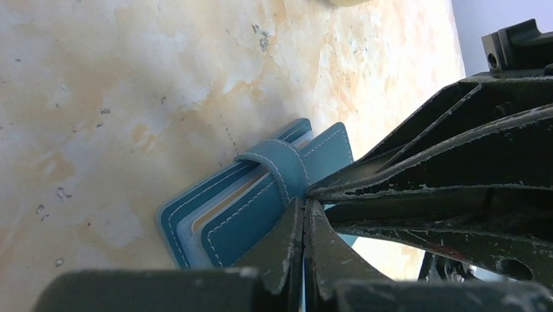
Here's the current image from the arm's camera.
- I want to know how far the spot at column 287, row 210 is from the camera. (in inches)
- 5.0 in.
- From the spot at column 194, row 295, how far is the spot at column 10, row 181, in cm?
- 9.1 cm.
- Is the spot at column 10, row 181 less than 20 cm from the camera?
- Yes.
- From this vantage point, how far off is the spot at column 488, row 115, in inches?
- 4.3 in.
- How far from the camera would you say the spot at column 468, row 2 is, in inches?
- 22.5 in.
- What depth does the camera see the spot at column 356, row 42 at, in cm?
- 26.1 cm.
